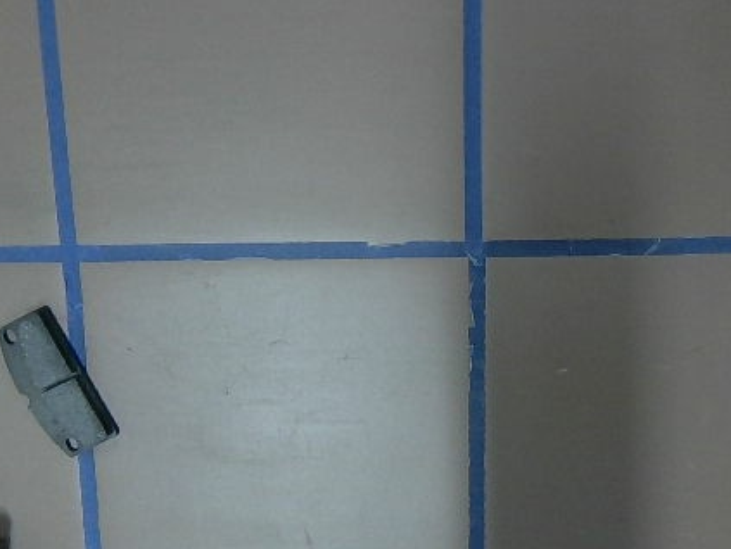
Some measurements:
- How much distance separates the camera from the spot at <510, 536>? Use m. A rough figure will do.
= 0.48
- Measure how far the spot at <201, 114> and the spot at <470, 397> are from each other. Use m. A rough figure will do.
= 0.23
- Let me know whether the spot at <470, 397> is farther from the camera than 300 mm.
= Yes
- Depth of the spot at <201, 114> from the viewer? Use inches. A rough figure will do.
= 18
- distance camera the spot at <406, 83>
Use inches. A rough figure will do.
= 18
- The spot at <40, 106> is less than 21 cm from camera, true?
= No
